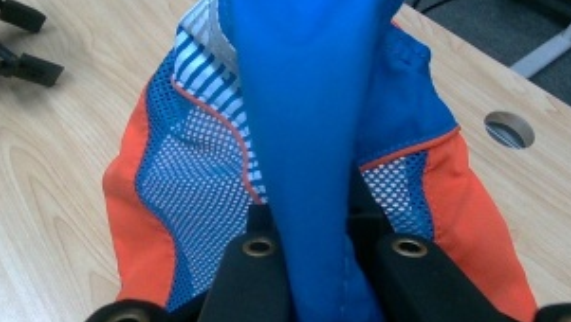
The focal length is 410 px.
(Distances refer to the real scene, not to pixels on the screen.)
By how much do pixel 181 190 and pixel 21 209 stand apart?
0.904ft

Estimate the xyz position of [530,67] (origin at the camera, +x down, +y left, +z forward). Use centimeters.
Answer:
(-30.0, -78.1, 134.6)

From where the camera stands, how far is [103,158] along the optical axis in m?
0.358

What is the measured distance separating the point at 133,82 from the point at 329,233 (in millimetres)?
390

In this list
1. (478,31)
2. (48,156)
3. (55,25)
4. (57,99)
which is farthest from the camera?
(478,31)

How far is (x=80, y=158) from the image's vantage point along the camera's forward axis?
0.356 meters

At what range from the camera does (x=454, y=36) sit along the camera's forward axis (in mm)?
508

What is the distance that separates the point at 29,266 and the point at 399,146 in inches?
11.58

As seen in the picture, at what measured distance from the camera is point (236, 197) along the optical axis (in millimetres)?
112

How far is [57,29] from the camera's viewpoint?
0.451 m

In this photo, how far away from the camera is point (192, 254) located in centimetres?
11.2

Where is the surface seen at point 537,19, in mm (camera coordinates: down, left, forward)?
(-532, -947, 1585)

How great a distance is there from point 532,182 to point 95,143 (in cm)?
40.5

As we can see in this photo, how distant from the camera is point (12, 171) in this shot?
13.38 inches

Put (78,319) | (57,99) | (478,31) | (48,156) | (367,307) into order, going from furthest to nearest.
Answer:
(478,31) → (57,99) → (48,156) → (78,319) → (367,307)

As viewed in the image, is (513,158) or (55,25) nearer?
(513,158)

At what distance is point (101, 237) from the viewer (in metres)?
0.315

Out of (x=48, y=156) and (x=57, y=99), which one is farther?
(x=57, y=99)

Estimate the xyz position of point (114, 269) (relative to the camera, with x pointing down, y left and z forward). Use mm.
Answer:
(82, 128, 302)

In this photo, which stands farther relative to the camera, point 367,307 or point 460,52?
point 460,52

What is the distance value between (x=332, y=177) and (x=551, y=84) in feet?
5.022

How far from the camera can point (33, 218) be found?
318 millimetres

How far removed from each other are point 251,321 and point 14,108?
0.415 metres
